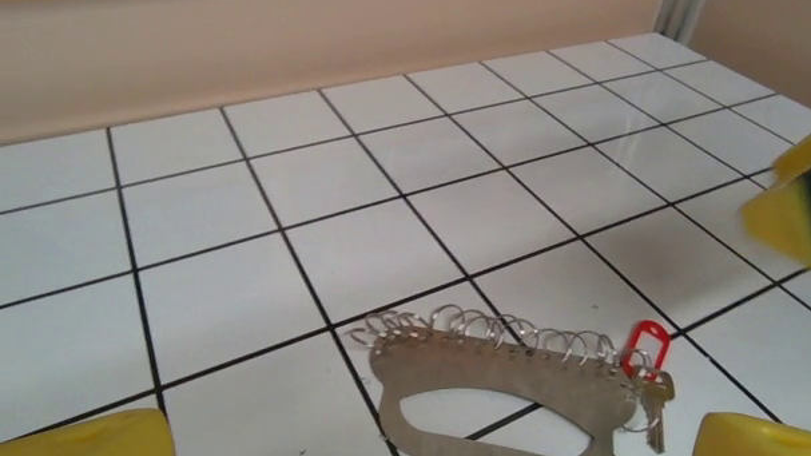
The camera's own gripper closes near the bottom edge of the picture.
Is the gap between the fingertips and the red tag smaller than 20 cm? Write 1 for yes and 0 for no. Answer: 0
